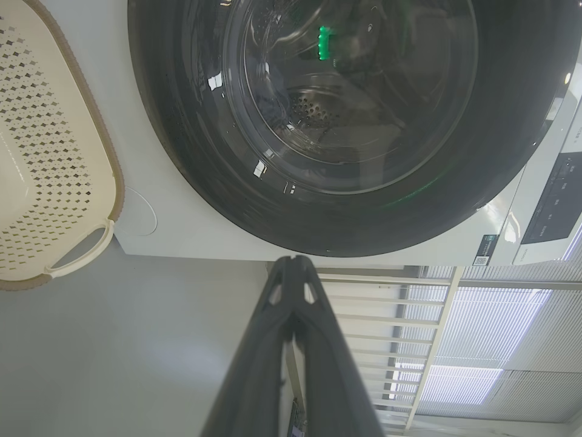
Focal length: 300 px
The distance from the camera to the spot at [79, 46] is 36.4 cm.
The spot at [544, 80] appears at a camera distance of 26.9 cm.
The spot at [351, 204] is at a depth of 41.1 cm.
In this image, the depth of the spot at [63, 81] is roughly 35.9 cm.
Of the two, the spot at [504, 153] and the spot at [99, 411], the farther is the spot at [99, 411].
